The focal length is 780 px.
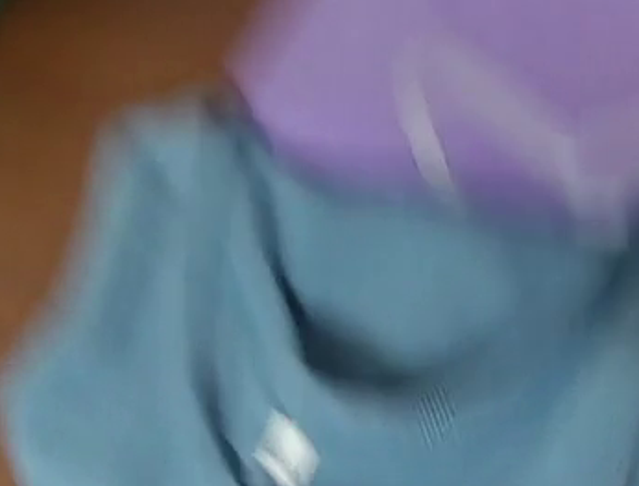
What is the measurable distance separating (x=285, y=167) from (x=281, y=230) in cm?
2.4

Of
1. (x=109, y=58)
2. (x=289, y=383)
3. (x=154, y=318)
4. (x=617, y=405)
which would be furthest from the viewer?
(x=109, y=58)

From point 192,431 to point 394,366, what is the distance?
0.086 metres

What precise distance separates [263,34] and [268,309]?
0.428 feet

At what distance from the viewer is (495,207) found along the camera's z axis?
0.250 m

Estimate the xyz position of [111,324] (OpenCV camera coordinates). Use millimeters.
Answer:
(-89, 34, 324)

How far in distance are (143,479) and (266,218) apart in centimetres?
11.3

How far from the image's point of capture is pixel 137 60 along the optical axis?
0.369m

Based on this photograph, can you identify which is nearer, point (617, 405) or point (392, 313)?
point (617, 405)

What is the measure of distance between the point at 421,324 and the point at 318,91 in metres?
0.092

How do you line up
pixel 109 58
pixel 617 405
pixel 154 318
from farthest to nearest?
pixel 109 58
pixel 154 318
pixel 617 405

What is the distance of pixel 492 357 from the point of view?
0.237 metres

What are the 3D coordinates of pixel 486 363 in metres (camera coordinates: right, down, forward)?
(0.052, 0.037, 0.238)

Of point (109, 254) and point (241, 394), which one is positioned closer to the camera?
point (241, 394)

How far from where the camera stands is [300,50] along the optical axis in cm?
28.8

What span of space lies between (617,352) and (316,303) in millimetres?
106

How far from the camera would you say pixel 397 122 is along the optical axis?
0.261 meters

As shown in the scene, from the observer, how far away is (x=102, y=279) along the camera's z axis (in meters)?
0.334

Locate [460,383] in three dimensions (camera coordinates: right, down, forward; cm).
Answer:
(4.4, 4.4, 23.9)

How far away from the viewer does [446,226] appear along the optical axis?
10.04 inches

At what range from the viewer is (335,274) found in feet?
0.897

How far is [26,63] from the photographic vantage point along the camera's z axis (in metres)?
0.410

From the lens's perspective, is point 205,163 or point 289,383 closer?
point 289,383
